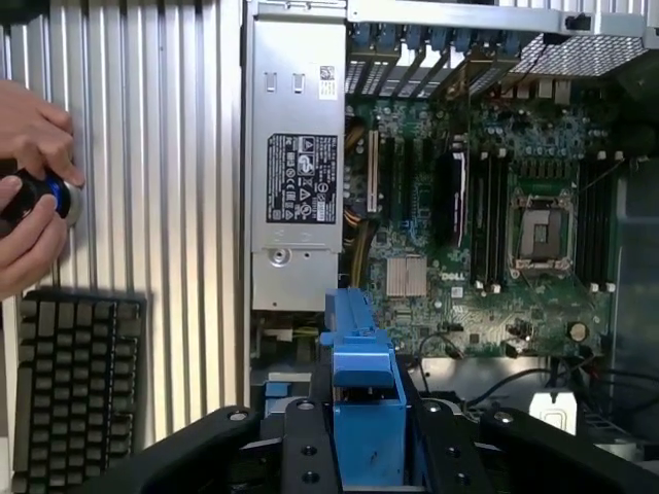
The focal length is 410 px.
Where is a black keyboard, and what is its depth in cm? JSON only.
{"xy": [78, 347], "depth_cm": 42.4}
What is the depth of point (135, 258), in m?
0.458
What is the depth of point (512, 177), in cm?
45.3
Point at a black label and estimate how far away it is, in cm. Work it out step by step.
Position in the image: (301, 160)
Edge pixels: (301, 223), (302, 134)
Apparent size = √((302 − 301)² + (223 − 134)²) = 89 px
Physical size ≈ 6.4 cm
Depth = focal length × physical size ÷ apparent size = 410 × 6.4 ÷ 89 = 29.5 cm
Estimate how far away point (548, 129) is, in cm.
45.2
